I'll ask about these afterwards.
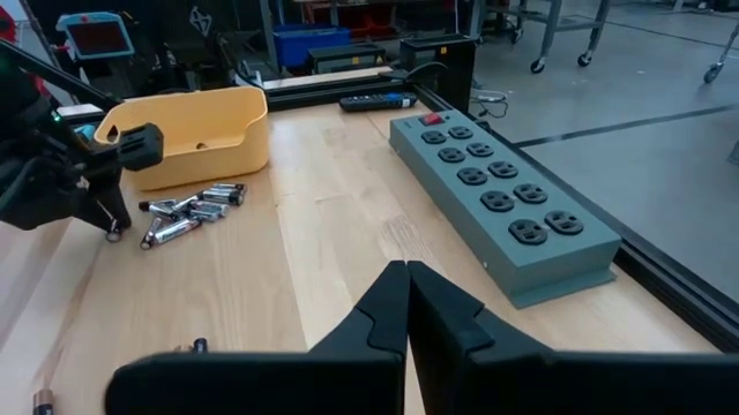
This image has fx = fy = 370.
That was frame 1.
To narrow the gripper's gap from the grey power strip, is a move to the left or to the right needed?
right
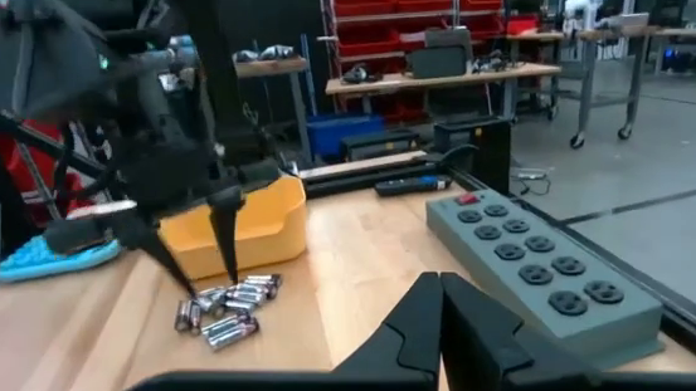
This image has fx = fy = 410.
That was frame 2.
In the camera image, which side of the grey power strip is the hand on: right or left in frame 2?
left
